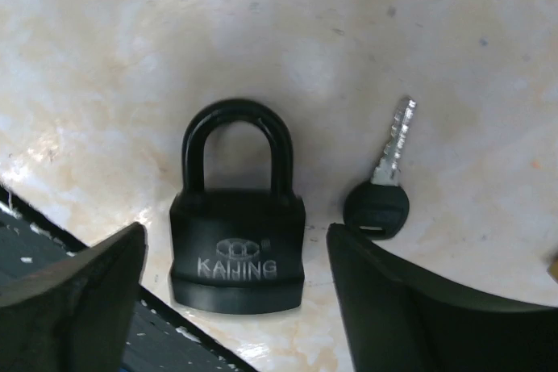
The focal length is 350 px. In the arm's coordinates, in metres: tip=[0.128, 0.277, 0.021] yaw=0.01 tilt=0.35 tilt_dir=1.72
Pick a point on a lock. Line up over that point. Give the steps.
Lock: pixel (235, 226)
Spot straight below the gripper: (240, 228)
Error right in the image ≈ -0.001 m
Error up in the image ≈ 0.011 m
Image right, in the arm's axes = (cos(yaw), sin(yaw)) = (cos(0.01), sin(0.01)) = (1.000, 0.010)
Image up, in the arm's axes = (-sin(yaw), cos(yaw)) = (-0.010, 1.000)
Move = error right × image right + error up × image up = -0.001 × (1.000, 0.010) + 0.011 × (-0.010, 1.000) = (-0.001, 0.011) m
New position = tip + move = (0.128, 0.277) + (-0.001, 0.011) = (0.127, 0.288) m
Length of the move = √((-0.001)² + 0.011²) = 0.011 m
Lined up to begin with (within 0.02 m)? 0.011 < 0.02, so yes
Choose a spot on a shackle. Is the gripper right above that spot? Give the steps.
Shackle: pixel (235, 110)
Spot straight below the gripper: (240, 228)
Error right in the image ≈ -0.002 m
Error up in the image ≈ 0.051 m
Image right, in the arm's axes = (cos(yaw), sin(yaw)) = (cos(0.01), sin(0.01)) = (1.000, 0.010)
Image up, in the arm's axes = (-sin(yaw), cos(yaw)) = (-0.010, 1.000)
Move = error right × image right + error up × image up = -0.002 × (1.000, 0.010) + 0.051 × (-0.010, 1.000) = (-0.003, 0.051) m
New position = tip + move = (0.128, 0.277) + (-0.003, 0.051) = (0.125, 0.328) m
Length of the move = √((-0.003)² + 0.051²) = 0.051 m
Lined up (within 0.02 m)? 0.051 ≥ 0.02, so no
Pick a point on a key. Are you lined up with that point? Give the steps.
Key: pixel (376, 204)
Spot straight below the gripper: (240, 228)
Error right in the image ≈ 0.055 m
Error up in the image ≈ 0.013 m
Image right, in the arm's axes = (cos(yaw), sin(yaw)) = (cos(0.01), sin(0.01)) = (1.000, 0.010)
Image up, in the arm's axes = (-sin(yaw), cos(yaw)) = (-0.010, 1.000)
Move = error right × image right + error up × image up = 0.055 × (1.000, 0.010) + 0.013 × (-0.010, 1.000) = (0.055, 0.014) m
New position = tip + move = (0.128, 0.277) + (0.055, 0.014) = (0.183, 0.291) m
Length of the move = √(0.055² + 0.014²) = 0.057 m
Lined up (within 0.02 m)? 0.057 ≥ 0.02, so no
